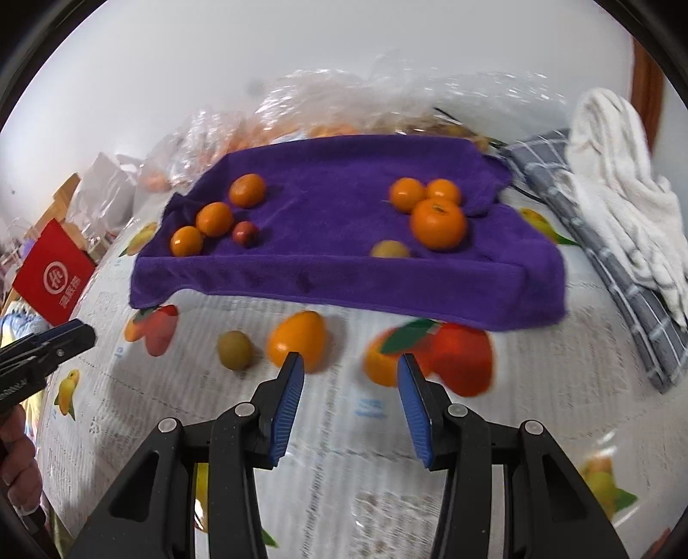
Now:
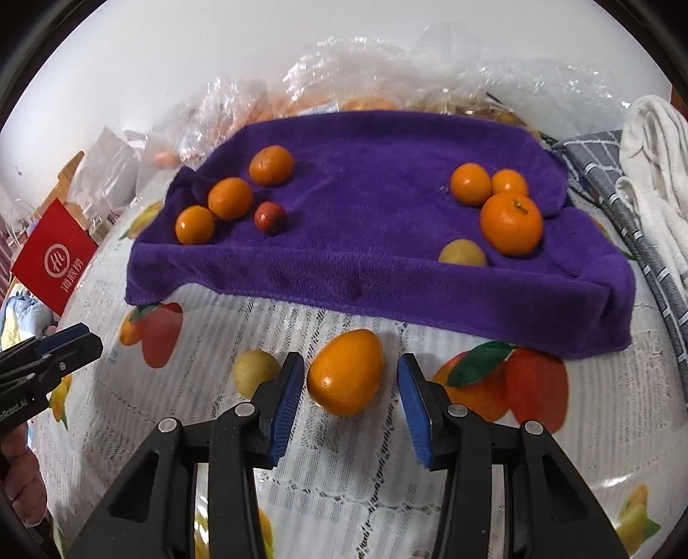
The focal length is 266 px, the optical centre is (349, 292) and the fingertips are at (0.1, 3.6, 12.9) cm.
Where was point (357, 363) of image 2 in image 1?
[303, 333]
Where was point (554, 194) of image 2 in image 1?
[484, 194]
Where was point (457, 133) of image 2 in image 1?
[404, 151]
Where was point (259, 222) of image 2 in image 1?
[237, 238]
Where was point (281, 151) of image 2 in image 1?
[255, 178]
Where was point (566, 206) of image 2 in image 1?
[493, 203]
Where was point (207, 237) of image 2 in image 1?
[196, 251]
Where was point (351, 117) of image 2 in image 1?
[315, 144]
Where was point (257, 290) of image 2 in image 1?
[236, 290]
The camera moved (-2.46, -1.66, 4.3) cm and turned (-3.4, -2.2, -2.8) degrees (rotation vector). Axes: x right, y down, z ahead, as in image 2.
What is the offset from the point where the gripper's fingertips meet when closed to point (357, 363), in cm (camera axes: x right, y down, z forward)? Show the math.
Same point in image 1: (303, 333)
Lens distortion: small
Without the rotation = (303, 333) rotated by (3.4, 2.2, 2.8) degrees = (312, 315)
Parallax in y = 315 - 363 = -48 px
Pixels from centre = 315 - 292 = 23 px
Depth = (focal length * move down - pixels from centre * move ahead) / parallax = (266 * (-1.66) - 23 * 4.3) / (-48) = (-441.56 - 98.9) / (-48) = -540.46 / (-48) = 11.3 cm
Right of the camera = (x - centre x) * depth / focal length = (357 - 349) * 11.3 / 266 = 0.3 cm
Down from the camera = (y - centre y) * depth / focal length = (363 - 292) * 11.3 / 266 = 3.0 cm
Offset = (right, down, depth) - fingertips = (0.3, 3.0, 11.3) - (0.1, 3.6, 12.9) = (0.2, -0.6, -1.6) cm
If I closed now, would that point be between the fingertips? yes
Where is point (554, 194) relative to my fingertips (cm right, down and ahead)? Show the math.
Same point in image 1: (484, 194)
Lens distortion: too large to triangulate
Depth ≈ 14.1 cm
Right of the camera ≈ 15.1 cm
Down from the camera ≈ -7.3 cm
Offset = (right, down, depth) - fingertips = (15.1, -7.3, 14.1) - (0.1, 3.6, 12.9) = (15.0, -10.9, 1.2) cm
If I closed now, would that point be between the fingertips? no
